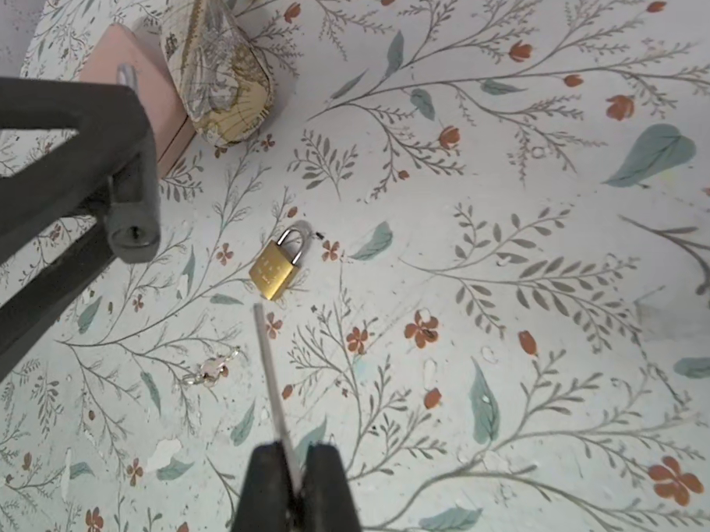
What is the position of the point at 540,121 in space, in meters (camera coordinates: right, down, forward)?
(0.088, -0.067, 0.255)

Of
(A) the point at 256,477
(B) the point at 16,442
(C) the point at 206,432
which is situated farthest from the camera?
(B) the point at 16,442

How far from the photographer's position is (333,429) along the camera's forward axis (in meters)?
0.280

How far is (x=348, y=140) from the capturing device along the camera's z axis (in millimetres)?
310

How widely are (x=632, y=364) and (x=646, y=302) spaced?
0.023m

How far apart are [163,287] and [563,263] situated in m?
0.260

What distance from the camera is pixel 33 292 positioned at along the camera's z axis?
131mm

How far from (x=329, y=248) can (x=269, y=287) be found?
41 millimetres

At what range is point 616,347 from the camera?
0.225 meters

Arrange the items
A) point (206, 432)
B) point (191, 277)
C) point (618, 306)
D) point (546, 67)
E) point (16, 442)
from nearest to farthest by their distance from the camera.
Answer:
1. point (618, 306)
2. point (546, 67)
3. point (206, 432)
4. point (191, 277)
5. point (16, 442)

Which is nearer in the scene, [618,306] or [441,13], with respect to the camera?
[618,306]

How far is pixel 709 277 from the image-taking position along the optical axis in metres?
0.214

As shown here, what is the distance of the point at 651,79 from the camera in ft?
0.770

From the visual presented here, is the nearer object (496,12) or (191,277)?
(496,12)

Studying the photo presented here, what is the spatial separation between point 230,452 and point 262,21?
0.918 ft

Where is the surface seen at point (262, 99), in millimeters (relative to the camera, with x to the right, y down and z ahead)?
(-61, -103, 326)

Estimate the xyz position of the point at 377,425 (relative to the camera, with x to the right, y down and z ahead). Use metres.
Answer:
(0.009, 0.069, 0.269)

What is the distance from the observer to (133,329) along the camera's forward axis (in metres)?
0.373

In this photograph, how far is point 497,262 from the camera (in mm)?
253

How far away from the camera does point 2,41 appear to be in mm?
633

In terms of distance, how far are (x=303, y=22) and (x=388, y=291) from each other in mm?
194

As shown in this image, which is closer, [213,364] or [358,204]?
[358,204]

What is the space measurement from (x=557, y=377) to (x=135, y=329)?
278 mm
